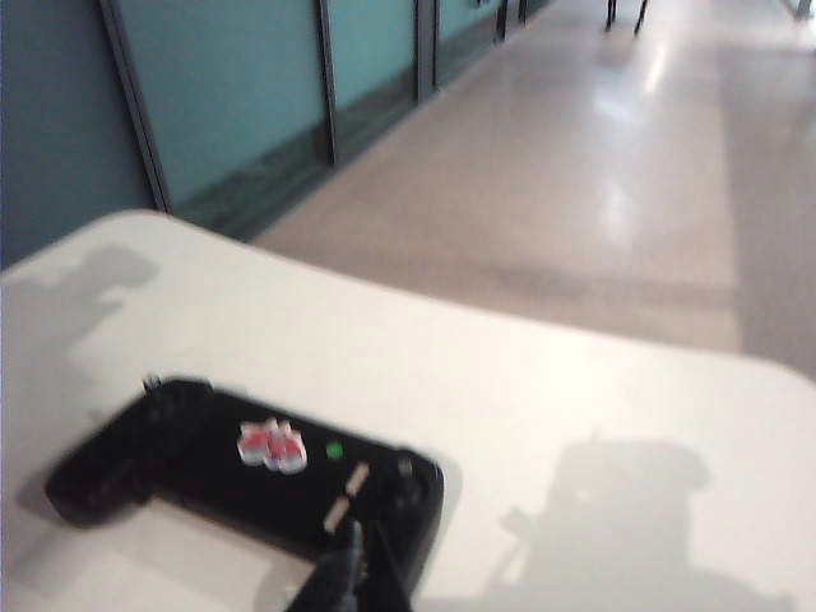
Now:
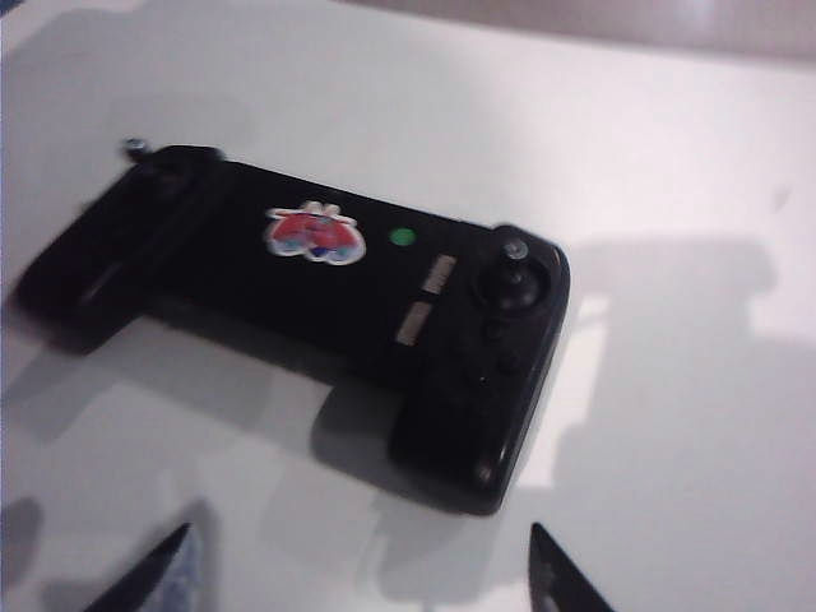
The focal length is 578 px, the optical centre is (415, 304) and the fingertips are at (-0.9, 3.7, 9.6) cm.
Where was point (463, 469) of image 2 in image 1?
out of view
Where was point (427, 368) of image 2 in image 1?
[343, 549]
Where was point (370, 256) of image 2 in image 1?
[309, 465]
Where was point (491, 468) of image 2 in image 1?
out of view
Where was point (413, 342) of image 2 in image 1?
[334, 530]
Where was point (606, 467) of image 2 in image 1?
out of view
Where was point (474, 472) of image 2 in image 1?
out of view
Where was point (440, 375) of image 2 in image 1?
[351, 553]
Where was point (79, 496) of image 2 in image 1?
out of view
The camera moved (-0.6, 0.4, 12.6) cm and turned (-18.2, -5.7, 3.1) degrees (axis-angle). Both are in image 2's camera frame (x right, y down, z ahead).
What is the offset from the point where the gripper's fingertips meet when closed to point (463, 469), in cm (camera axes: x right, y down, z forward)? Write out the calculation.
Same point in image 1: out of view, so can't triangulate
Depth by eye: about 18.1 cm
Right of the camera = (x - centre x) * depth / focal length = (463 - 415) * 18.1 / 578 = 1.5 cm
Down from the camera = (y - centre y) * depth / focal length = (469 - 304) * 18.1 / 578 = 5.2 cm
From the fingertips = (right, down, depth) - fingertips = (1.5, 5.2, 18.1) - (-0.9, 3.7, 9.6) = (2.4, 1.5, 8.5) cm
Would the fingertips close on that exact spot? no
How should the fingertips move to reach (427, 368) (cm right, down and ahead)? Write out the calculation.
Same point in image 1: (343, 549)
Lens distortion: small, but the parallax is too slight for a reliable depth
Depth by eye: about 20.3 cm
Right of the camera = (x - centre x) * depth / focal length = (427 - 415) * 20.3 / 578 = 0.4 cm
Down from the camera = (y - centre y) * depth / focal length = (368 - 304) * 20.3 / 578 = 2.2 cm
From the fingertips = (right, down, depth) - fingertips = (0.4, 2.2, 20.3) - (-0.9, 3.7, 9.6) = (1.3, -1.5, 10.7) cm
Would the fingertips close on that exact spot? no
